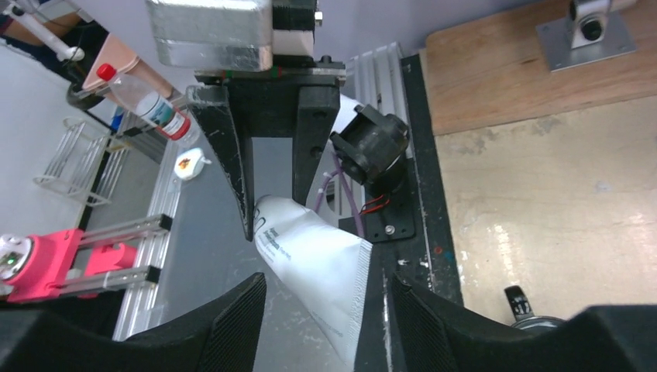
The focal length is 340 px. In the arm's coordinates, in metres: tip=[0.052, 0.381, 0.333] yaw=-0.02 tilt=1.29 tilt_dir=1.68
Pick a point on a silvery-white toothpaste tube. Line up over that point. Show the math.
Silvery-white toothpaste tube: pixel (315, 256)
Spot straight below the gripper: (329, 273)
Offset right in the image: about 0.001 m
Offset up in the image: about 0.004 m
Image right, in the arm's axes = (cos(yaw), sin(yaw)) = (cos(-0.02), sin(-0.02)) = (1.000, -0.020)
Image up, in the arm's axes = (-sin(yaw), cos(yaw)) = (0.020, 1.000)
Move = offset right * image right + offset up * image up = 0.001 * (1.000, -0.020) + 0.004 * (0.020, 1.000) = (0.001, 0.004) m
Goal = tip + move = (0.052, 0.381) + (0.001, 0.004) = (0.053, 0.385) m
Distance to move = sqrt(0.001^2 + 0.004^2) = 0.004 m
Lined up already (within 0.02 m)? 0.004 < 0.02, so yes
